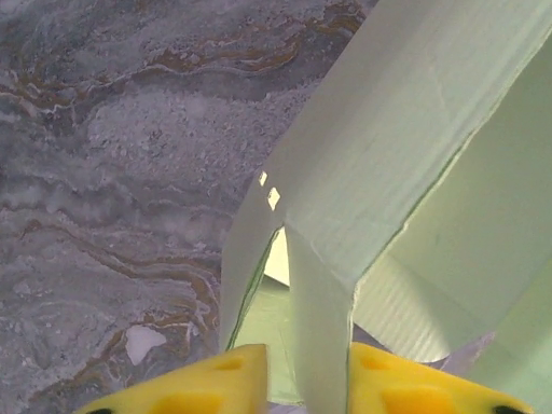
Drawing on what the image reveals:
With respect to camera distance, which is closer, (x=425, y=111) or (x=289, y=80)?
(x=425, y=111)

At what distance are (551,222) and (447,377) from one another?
157mm

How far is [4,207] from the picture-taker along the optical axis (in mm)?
245

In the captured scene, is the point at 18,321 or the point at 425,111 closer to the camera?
the point at 425,111

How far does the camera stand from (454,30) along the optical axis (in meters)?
0.07

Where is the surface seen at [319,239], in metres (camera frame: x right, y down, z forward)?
(0.007, 0.006, 0.072)

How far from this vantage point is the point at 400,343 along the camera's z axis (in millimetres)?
196

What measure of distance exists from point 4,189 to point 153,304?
4.43 inches

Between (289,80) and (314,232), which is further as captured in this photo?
(289,80)

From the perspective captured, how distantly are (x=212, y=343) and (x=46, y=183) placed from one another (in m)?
0.13

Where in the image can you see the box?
(321, 305)

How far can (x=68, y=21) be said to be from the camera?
0.838 feet

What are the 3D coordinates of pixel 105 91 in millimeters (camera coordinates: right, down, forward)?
(-97, -66, 245)

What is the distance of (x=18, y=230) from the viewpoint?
24.2 cm

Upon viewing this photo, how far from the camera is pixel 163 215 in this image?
0.23 meters

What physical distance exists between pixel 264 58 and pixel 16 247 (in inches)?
6.81

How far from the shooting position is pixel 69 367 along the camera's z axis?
225mm

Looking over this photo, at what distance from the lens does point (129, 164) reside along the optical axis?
23.6cm
